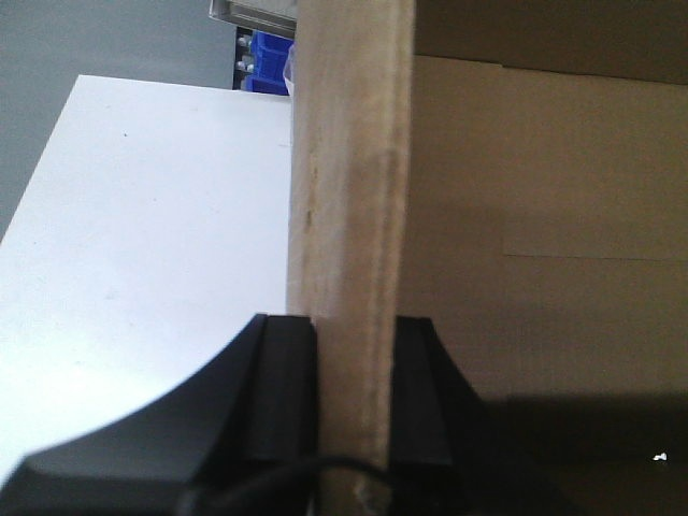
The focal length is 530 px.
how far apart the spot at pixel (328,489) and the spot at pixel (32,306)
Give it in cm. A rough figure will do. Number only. 50
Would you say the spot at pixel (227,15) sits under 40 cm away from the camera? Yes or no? No.
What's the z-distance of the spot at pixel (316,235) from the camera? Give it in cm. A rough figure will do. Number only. 12
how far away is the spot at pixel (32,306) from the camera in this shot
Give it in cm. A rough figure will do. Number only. 50
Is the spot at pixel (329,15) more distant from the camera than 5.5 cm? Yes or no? Yes.
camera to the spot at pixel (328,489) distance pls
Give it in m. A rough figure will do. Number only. 0.08
